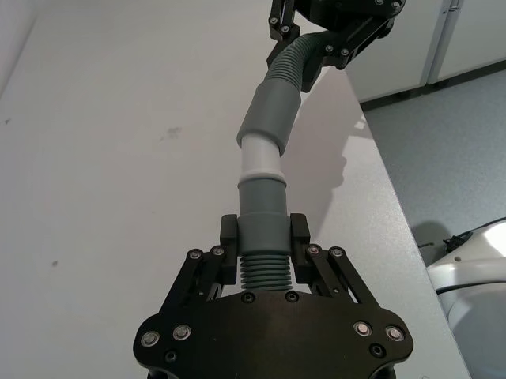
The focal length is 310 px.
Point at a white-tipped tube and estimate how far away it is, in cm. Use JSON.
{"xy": [261, 151], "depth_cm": 16.0}
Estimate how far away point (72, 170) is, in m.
0.314
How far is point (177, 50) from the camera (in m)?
0.380
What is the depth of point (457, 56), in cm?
129.9
